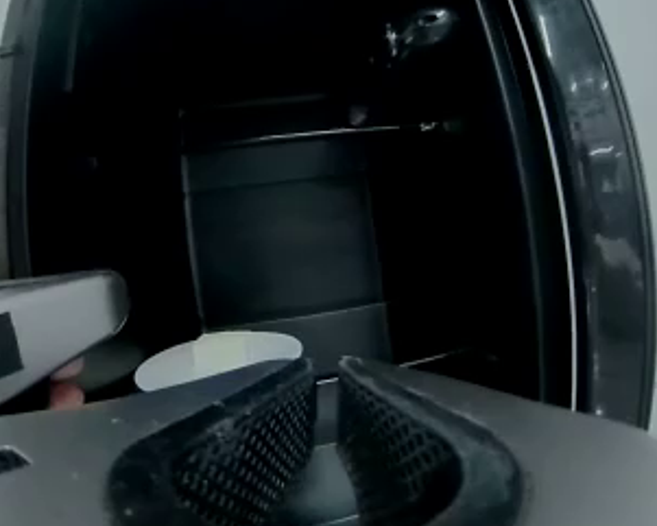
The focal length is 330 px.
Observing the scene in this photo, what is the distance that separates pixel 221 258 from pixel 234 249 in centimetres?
2.4

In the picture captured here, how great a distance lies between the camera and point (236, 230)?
484 millimetres

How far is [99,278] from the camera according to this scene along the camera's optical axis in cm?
11.5

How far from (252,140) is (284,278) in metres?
0.215

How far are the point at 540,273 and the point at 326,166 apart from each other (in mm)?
350

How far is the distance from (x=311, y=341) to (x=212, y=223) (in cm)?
23.6

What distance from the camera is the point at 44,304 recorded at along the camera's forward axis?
93 mm

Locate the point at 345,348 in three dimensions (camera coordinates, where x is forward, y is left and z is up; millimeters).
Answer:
(526, -28, -135)

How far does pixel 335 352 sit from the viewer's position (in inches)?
20.65

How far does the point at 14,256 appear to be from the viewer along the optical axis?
0.570 ft

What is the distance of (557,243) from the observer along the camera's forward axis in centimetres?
21.7

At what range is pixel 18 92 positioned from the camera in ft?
0.527

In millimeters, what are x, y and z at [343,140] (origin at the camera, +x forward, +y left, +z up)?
(485, -25, 188)

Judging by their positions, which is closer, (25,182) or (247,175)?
(25,182)

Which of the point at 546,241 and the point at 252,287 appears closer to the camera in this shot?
the point at 546,241

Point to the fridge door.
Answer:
(586,204)

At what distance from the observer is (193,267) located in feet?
1.567
